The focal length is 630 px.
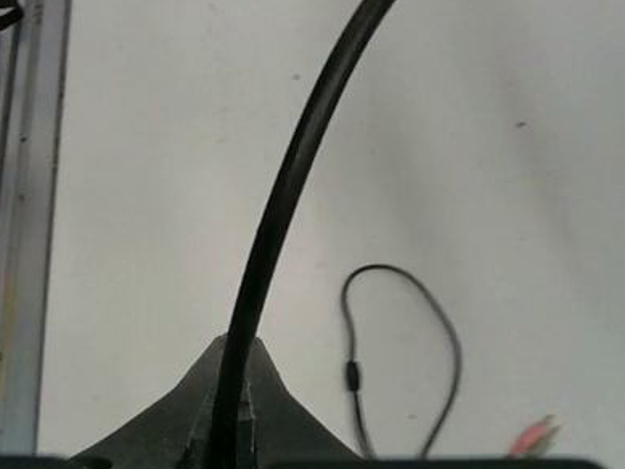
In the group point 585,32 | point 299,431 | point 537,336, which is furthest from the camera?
point 585,32

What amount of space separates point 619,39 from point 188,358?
1.858 feet

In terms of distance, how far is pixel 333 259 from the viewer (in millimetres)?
498

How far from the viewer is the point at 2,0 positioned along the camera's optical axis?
55.9cm

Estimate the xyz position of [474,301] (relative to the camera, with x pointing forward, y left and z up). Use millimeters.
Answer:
(496, -125, -53)

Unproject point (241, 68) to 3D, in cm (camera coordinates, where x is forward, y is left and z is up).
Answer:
(59.5, 6.7, 15.4)

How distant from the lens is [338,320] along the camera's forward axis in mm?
469

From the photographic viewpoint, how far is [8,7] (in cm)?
56.8

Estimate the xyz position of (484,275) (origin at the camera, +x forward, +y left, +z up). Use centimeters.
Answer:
(51.1, -13.6, -3.3)

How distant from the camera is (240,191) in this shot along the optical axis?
1.702ft

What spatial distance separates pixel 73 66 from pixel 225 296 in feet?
0.885

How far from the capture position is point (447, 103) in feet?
1.999

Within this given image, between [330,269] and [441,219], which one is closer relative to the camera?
[330,269]

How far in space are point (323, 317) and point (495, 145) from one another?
0.799 ft

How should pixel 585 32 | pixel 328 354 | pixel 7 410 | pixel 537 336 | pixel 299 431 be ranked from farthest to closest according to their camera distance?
1. pixel 585 32
2. pixel 537 336
3. pixel 328 354
4. pixel 7 410
5. pixel 299 431

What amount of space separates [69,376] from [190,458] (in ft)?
1.228

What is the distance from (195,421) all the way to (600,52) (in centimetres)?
70.2

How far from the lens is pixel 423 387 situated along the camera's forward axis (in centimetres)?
45.1

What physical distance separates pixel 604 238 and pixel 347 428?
285mm

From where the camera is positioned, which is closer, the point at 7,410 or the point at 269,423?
the point at 269,423

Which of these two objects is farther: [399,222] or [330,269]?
[399,222]

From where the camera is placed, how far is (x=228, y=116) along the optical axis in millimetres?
561

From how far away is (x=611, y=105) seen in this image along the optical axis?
0.641 meters
